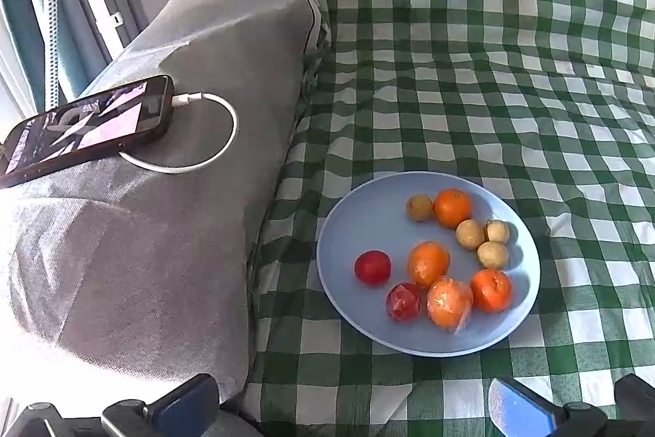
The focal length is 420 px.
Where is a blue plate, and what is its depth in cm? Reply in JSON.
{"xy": [369, 216], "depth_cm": 38.9}
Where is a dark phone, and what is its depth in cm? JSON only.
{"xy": [121, 118], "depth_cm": 24.7}
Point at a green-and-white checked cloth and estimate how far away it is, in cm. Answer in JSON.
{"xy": [614, 68], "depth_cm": 55.5}
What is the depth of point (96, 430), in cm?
8.1
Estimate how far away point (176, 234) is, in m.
0.246
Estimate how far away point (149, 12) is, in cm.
75.9
